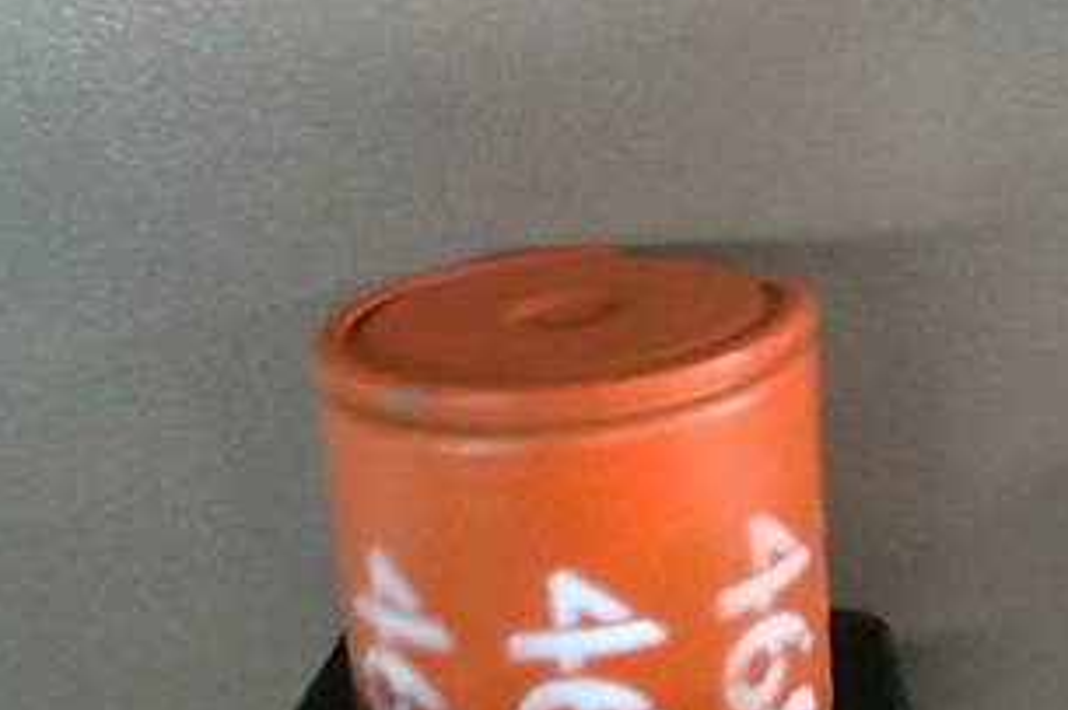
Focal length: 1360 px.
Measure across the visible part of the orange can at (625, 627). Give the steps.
Actual size ~ 4.3 cm
Endpoints: (350, 640), (826, 619)
Size in the image = sqrt((826 - 350)**2 + (640 - 619)**2) = 476 px
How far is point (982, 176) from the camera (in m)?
0.143
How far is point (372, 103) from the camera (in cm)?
14.3
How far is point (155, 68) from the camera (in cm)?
14.3
